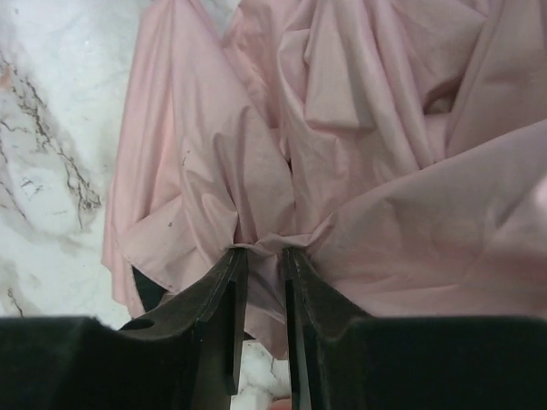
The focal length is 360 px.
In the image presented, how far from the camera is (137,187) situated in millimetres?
158

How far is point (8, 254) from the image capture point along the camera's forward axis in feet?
0.596

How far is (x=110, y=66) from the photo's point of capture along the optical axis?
0.167 meters

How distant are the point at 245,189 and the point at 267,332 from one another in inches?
2.32

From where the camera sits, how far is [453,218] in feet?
0.421

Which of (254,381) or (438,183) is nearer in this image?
(438,183)

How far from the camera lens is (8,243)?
0.181 meters

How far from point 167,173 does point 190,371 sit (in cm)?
10.8

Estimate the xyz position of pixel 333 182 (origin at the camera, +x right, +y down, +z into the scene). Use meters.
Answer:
(0.024, -0.009, 0.141)

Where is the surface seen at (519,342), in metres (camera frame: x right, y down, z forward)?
(0.022, 0.012, 0.031)

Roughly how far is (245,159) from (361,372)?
11.7 centimetres

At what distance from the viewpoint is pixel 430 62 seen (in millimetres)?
152

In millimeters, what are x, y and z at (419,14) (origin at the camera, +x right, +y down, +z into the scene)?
(62, -81, 150)

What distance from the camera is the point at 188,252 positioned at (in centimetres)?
14.3

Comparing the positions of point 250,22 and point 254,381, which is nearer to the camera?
point 250,22

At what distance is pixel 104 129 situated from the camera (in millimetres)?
173

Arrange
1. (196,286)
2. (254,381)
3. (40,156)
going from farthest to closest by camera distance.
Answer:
(254,381) > (40,156) > (196,286)

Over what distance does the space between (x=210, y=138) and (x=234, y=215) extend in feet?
0.109

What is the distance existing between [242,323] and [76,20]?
0.502 feet

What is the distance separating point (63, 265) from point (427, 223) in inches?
6.94

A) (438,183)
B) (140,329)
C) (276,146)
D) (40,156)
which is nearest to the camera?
(140,329)

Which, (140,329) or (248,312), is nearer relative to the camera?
(140,329)

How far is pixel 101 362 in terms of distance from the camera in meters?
0.041
